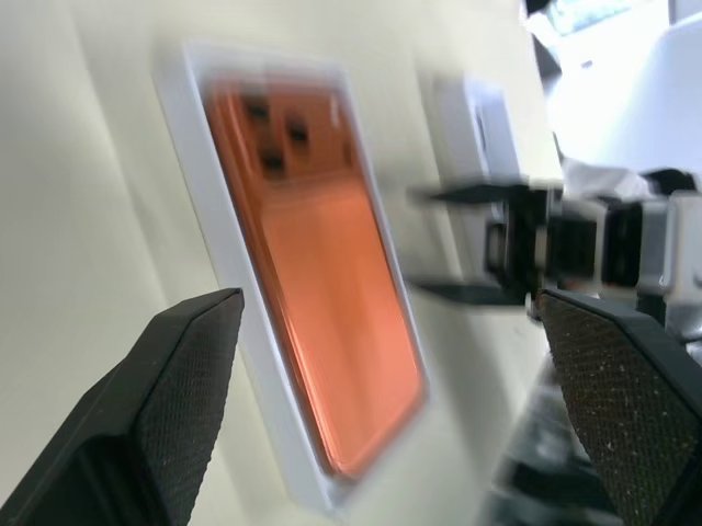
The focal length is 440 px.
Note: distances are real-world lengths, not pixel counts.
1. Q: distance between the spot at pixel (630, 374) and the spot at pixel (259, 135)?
approx 5.5 inches
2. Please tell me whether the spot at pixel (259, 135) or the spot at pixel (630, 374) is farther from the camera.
Probably the spot at pixel (259, 135).
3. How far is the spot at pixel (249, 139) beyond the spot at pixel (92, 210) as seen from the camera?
Looks like 0.9 inches.
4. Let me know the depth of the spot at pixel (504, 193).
The camera is 9.9 inches from the spot at pixel (504, 193).
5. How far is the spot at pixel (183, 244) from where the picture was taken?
The depth is 6.3 inches.
